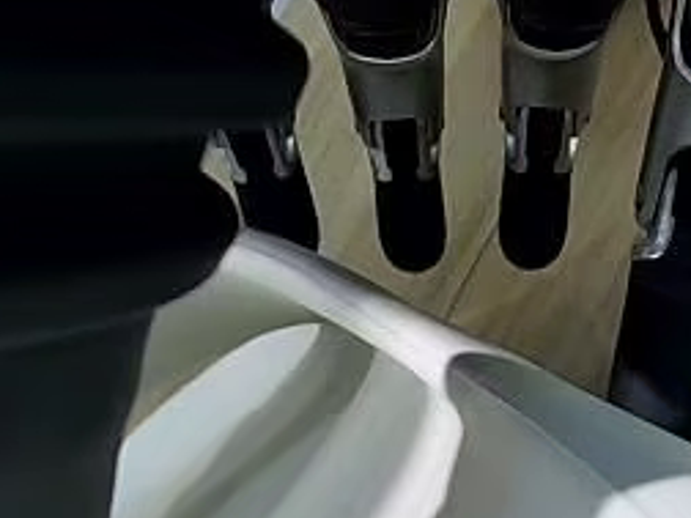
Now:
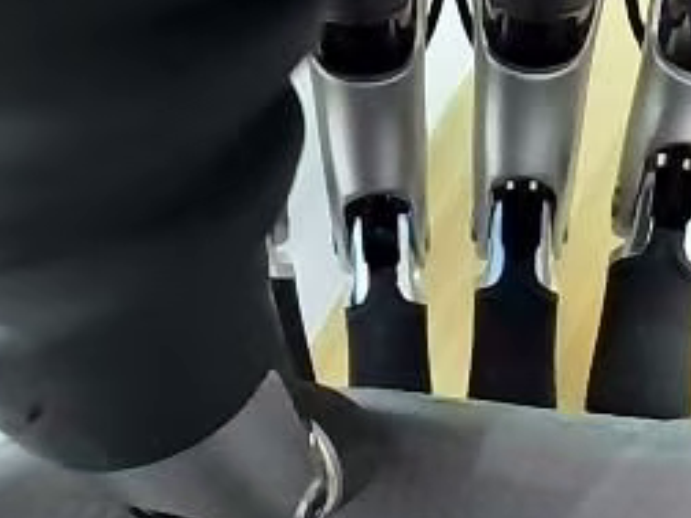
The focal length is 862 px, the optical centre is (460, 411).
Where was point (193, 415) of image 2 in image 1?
on the gripper
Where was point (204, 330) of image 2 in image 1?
on the gripper
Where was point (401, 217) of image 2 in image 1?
on the gripper
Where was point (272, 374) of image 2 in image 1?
on the gripper
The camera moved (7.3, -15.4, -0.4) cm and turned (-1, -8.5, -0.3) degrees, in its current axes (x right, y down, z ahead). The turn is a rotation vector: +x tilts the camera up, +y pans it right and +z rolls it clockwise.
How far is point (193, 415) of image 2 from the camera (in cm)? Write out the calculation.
In image 1: it moves with the camera, so can't triangulate
Estimated depth ≈ 8.3 cm
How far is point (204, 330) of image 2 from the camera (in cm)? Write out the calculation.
In image 1: it moves with the camera, so can't triangulate
Estimated depth ≈ 7.5 cm
